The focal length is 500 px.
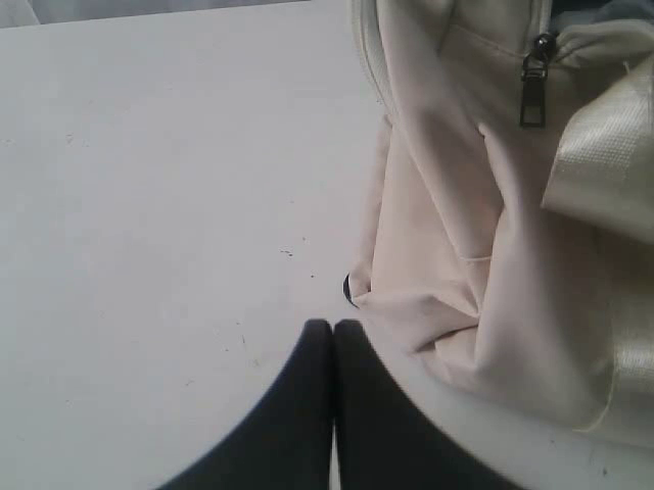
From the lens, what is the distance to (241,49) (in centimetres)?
57.0

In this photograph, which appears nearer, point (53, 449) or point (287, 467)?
point (287, 467)

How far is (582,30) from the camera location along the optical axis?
0.20 meters

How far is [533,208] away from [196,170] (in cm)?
28.9

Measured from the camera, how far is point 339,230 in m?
0.34

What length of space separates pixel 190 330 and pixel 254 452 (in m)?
0.23

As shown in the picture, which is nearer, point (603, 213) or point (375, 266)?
point (603, 213)

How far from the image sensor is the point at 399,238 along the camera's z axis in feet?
0.93

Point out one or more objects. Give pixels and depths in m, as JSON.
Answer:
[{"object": "shiny satin strap", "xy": [603, 164], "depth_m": 0.151}]

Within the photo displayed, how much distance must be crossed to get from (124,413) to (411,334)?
0.487 feet

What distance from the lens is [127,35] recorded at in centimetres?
63.1

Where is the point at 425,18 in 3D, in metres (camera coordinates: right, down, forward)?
(0.041, -0.084, 0.209)

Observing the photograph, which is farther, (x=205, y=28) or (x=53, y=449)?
(x=205, y=28)

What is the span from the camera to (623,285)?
0.607 feet

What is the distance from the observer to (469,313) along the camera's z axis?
0.705 ft

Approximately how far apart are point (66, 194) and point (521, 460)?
0.36 meters

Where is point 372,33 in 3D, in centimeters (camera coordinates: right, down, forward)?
(1.9, -7.5, 20.1)

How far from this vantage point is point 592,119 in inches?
5.94
